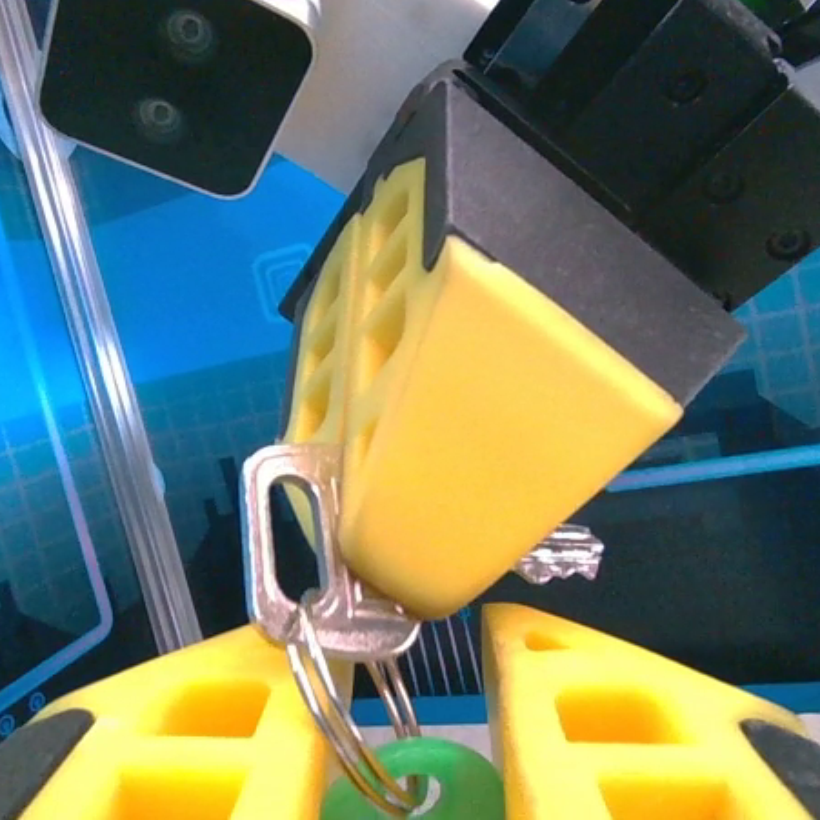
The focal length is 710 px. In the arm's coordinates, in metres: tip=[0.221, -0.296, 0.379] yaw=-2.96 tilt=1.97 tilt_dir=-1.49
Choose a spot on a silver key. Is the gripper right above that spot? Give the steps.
Silver key: at (357, 633)
Spot straight below the gripper: (411, 642)
Offset right in the picture ~ -0.003 m
Offset up in the picture ~ -0.018 m
Picture right, in the arm's axes = (cos(yaw), sin(yaw)) = (cos(-2.96), sin(-2.96)) = (-0.984, -0.181)
Picture up, in the arm's axes = (-sin(yaw), cos(yaw)) = (0.181, -0.984)
Move = offset right * picture right + offset up * picture up = -0.003 * (-0.984, -0.181) + (-0.018) * (0.181, -0.984) = (0.000, 0.018) m
Goal = tip + move = (0.221, -0.296) + (0.000, 0.018) = (0.221, -0.278) m
Distance to move = sqrt(0.000**2 + 0.018**2) = 0.018 m
Lined up (within 0.02 m)? 0.018 < 0.02, so yes
